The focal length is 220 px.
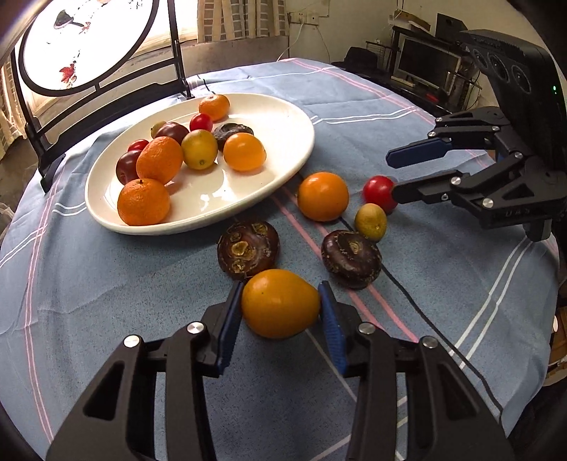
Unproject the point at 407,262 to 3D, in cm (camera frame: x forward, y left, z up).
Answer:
(14.4, -9.6, -2.2)

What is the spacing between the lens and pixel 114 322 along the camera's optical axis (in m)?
0.11

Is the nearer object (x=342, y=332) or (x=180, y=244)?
(x=342, y=332)

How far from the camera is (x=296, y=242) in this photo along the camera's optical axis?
157 millimetres

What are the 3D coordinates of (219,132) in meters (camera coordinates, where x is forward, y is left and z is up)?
(0.202, 0.062, 0.104)

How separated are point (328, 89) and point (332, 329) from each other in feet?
1.51

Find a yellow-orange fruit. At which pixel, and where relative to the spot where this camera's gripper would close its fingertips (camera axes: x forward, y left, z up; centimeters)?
(279, 307), offset (-3.4, 0.0, 0.0)

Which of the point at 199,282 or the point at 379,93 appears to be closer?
the point at 199,282

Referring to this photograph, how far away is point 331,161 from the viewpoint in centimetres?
21.5

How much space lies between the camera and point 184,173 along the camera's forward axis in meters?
0.20

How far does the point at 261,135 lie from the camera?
237 millimetres

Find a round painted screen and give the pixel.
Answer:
(84, 42)

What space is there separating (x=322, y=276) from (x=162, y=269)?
0.371ft

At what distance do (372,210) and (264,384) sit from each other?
134mm

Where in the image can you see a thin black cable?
[422,315]

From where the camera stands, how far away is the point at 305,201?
15.2cm

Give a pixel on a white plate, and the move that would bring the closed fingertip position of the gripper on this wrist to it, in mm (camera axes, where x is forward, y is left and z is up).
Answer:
(283, 117), offset (111, -4, 177)

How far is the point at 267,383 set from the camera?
0.321ft

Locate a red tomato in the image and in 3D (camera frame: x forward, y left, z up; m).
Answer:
(378, 193), at (0.162, -0.080, 0.032)

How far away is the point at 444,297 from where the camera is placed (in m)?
0.12

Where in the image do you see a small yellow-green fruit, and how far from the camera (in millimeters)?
(370, 221), 148 millimeters

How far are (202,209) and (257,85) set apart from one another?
15.08 inches

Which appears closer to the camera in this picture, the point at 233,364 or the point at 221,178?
the point at 233,364
